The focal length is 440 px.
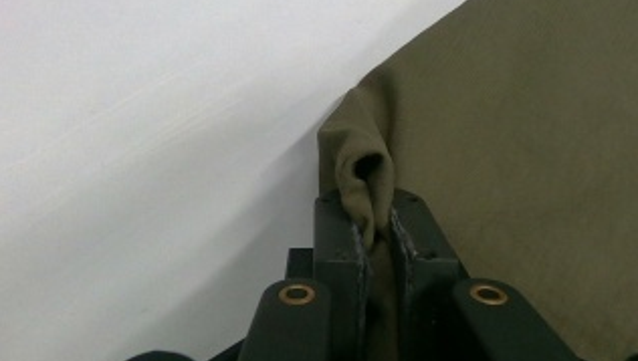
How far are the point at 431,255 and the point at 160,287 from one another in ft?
0.220

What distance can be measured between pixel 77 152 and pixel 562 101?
0.458ft

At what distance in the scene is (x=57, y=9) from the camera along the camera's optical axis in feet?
0.465

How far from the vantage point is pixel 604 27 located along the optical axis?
0.149m

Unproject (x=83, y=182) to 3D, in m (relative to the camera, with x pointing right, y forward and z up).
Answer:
(-0.063, 0.117, -0.001)

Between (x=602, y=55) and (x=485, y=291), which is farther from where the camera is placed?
(x=602, y=55)

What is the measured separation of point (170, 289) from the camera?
0.352 ft

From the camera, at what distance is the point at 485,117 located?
0.124 m

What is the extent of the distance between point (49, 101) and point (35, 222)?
0.037 metres

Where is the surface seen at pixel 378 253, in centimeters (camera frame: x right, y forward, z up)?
(1.2, 9.0, -1.5)

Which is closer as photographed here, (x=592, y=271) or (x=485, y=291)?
(x=485, y=291)

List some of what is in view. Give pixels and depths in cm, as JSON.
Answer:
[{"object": "garment", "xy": [358, 170], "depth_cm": 9.7}]

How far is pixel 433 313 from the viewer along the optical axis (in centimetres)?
7.6

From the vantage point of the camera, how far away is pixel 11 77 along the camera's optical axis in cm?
12.9

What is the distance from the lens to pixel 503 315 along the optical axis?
0.212 ft

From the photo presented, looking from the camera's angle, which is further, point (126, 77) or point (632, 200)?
point (126, 77)

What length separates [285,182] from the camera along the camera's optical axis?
0.400 ft
